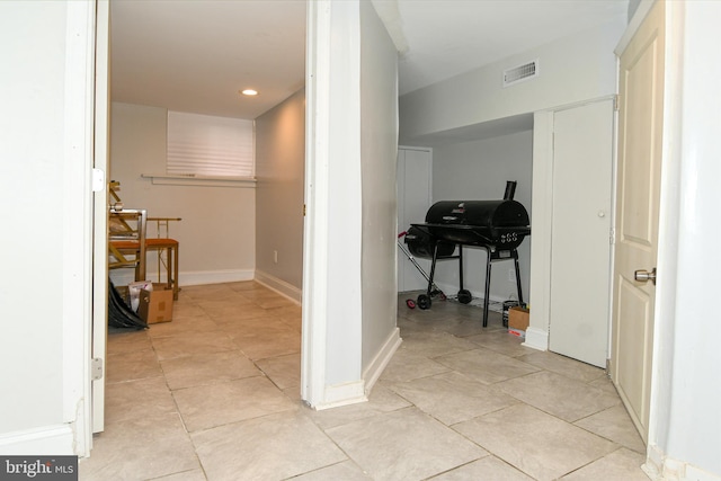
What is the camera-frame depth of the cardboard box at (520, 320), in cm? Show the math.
Edges: (518, 306), (518, 330)
True size across the view ≈ 19.3 cm
Size in the image = 330 - 306 = 24 px
Focal length ≈ 440 px
Distance = focal length × true size / size in the image = 440 × 19.3 / 24 = 353.8 cm
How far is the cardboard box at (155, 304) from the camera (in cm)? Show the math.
Edges: (155, 284), (155, 324)
True size across the view ≈ 33.4 cm
Size in the image = 324 - 284 = 40 px
Distance = focal length × true size / size in the image = 440 × 33.4 / 40 = 367.4 cm
